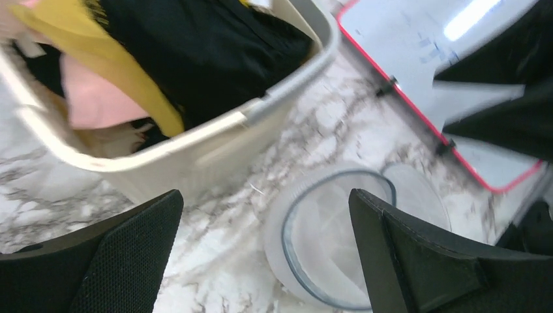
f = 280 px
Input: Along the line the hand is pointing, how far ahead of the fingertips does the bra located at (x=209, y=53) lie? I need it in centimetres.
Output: 12.2 centimetres
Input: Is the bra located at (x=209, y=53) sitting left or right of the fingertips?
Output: left
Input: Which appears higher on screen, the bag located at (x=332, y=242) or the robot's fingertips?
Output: the robot's fingertips
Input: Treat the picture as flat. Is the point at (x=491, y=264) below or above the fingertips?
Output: below
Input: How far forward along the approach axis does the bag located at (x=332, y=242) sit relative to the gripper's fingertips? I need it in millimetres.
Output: 82 millimetres
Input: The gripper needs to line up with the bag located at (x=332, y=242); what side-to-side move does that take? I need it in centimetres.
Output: right: 8.3 centimetres
